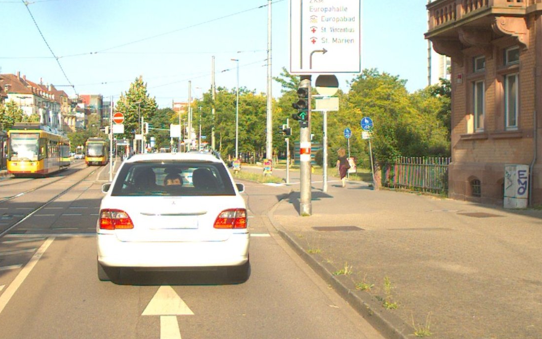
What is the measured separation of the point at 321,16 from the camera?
1982 centimetres

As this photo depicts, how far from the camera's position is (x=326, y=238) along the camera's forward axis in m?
13.2

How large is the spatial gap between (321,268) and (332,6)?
1076cm

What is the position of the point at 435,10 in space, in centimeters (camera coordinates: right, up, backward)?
(485, 451, -2401)

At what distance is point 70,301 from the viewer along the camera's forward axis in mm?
8120

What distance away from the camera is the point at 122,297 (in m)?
8.36

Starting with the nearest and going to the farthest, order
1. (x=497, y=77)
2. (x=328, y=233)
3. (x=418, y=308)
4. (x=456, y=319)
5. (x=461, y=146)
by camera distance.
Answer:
1. (x=456, y=319)
2. (x=418, y=308)
3. (x=328, y=233)
4. (x=497, y=77)
5. (x=461, y=146)

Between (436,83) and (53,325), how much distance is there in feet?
180

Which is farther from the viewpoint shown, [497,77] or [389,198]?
[389,198]

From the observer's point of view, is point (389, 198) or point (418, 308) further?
point (389, 198)

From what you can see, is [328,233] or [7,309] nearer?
[7,309]

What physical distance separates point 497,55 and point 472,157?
3.08 m

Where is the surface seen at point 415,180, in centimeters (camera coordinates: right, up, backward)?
(541, -39, -3066)

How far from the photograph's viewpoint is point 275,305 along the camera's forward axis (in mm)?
8165

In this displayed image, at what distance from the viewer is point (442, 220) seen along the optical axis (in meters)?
17.3

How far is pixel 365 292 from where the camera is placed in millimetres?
8268

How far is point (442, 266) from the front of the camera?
9.95 meters

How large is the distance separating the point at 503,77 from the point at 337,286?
1439 cm

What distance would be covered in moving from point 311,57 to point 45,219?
743 cm

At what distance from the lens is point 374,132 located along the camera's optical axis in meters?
35.9

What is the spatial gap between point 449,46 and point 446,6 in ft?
4.52

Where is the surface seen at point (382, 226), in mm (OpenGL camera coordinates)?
(2198, -1069, -16075)

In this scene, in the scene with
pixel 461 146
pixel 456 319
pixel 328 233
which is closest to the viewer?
pixel 456 319
